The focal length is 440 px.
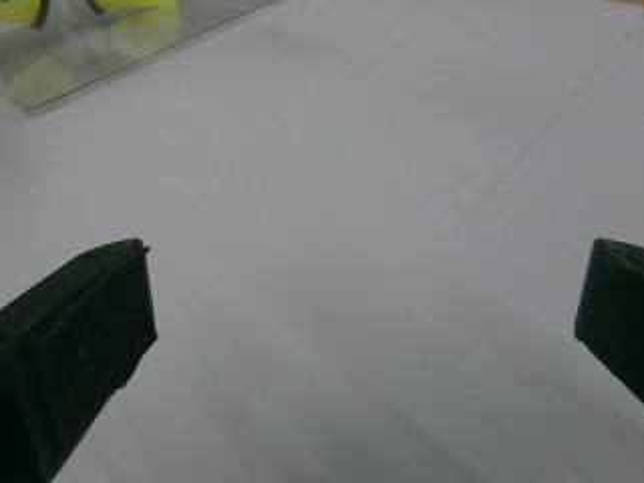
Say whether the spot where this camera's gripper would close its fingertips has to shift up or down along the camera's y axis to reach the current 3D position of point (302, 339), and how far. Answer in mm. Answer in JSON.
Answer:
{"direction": "down", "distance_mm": 28}

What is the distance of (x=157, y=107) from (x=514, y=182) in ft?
0.682

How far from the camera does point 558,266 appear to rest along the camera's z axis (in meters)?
0.167

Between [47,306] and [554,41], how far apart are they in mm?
335

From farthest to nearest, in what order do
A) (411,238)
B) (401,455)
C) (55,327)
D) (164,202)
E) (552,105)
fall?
(552,105)
(164,202)
(411,238)
(401,455)
(55,327)

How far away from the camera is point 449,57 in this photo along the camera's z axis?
28.6 cm

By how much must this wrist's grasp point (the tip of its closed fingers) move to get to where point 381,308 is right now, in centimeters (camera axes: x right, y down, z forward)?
(1.1, 1.8, 4.7)

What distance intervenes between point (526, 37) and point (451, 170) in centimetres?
16.1

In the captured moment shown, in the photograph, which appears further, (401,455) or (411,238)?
(411,238)

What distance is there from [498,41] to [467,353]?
24.3 centimetres

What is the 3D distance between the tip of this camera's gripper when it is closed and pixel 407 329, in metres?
0.051

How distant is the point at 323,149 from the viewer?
227 millimetres

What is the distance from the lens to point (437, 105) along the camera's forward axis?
248mm

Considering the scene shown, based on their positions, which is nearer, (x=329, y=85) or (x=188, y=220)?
(x=188, y=220)

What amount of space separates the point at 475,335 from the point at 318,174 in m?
0.106

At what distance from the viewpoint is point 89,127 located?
0.846 ft

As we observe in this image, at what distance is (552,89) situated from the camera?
25.2 centimetres

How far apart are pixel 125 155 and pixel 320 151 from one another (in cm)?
10.5

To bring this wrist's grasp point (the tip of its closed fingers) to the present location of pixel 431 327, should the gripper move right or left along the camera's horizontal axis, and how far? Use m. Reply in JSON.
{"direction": "right", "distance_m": 0.028}

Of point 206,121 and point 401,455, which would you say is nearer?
point 401,455

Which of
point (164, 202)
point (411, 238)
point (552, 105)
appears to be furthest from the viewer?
point (552, 105)

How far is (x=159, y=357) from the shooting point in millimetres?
152

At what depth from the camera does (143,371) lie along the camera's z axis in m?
0.149

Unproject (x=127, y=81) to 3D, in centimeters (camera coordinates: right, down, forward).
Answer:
(-13.0, -10.7, 29.3)

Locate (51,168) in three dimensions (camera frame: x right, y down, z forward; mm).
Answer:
(-144, -39, 234)

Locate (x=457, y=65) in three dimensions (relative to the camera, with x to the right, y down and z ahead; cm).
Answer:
(8.7, -11.3, 27.8)

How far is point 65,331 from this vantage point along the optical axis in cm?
6.4
